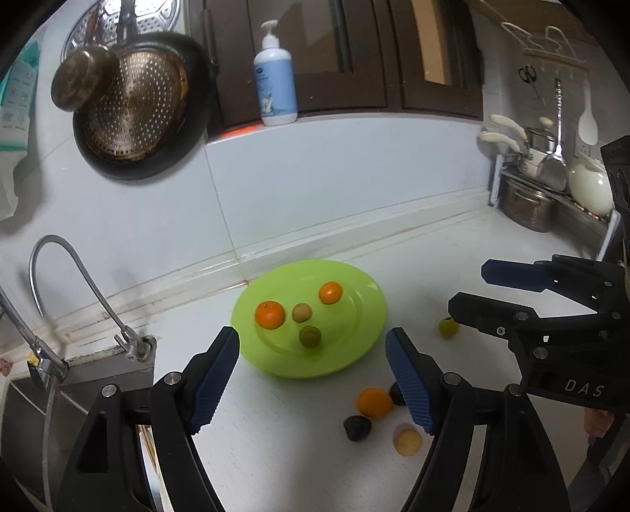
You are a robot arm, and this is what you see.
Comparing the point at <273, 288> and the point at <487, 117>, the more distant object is the point at <487, 117>.
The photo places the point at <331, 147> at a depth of 367 mm.
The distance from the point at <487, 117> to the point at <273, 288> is 790 mm.
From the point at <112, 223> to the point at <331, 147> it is 388 mm.
